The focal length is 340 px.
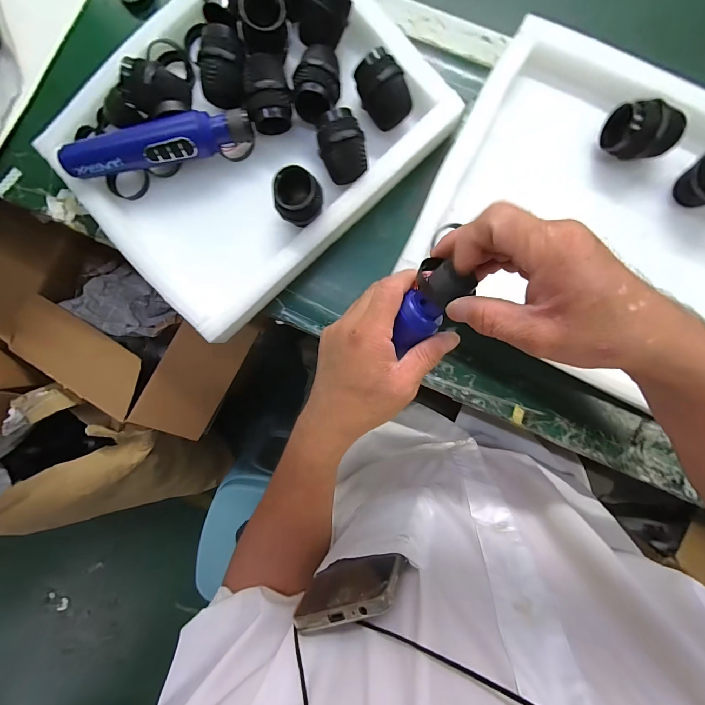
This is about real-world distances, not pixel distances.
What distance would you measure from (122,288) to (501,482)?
0.706m

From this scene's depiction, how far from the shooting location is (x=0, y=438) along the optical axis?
647 millimetres

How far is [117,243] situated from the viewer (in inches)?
13.99

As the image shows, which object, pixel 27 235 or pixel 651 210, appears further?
pixel 27 235

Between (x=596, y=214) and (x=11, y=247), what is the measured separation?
0.870 meters

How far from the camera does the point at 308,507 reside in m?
0.280

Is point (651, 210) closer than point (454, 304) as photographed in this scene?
No

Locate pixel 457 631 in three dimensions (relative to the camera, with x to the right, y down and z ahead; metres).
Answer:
(0.062, 0.165, 0.201)

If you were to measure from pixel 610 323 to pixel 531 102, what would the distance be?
0.306 m

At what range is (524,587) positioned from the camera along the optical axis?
0.224m

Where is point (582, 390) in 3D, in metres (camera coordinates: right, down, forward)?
(0.251, 0.042, 0.370)

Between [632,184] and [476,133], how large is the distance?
0.567 feet

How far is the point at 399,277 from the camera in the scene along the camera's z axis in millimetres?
250

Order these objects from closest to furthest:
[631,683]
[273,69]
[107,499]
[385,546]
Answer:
[631,683] < [385,546] < [273,69] < [107,499]

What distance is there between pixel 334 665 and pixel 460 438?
0.283 m

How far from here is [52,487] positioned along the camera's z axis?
0.628 m

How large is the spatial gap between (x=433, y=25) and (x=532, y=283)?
1.269 ft

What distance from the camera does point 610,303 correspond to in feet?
0.570

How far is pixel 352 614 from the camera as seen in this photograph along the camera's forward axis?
0.717 ft

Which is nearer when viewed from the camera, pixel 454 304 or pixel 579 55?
pixel 454 304

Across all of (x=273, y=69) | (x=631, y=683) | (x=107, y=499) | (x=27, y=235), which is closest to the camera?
(x=631, y=683)

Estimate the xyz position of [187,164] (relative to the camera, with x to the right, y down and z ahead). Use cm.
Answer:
(-18.7, -21.2, 38.2)

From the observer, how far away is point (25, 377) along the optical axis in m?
0.678
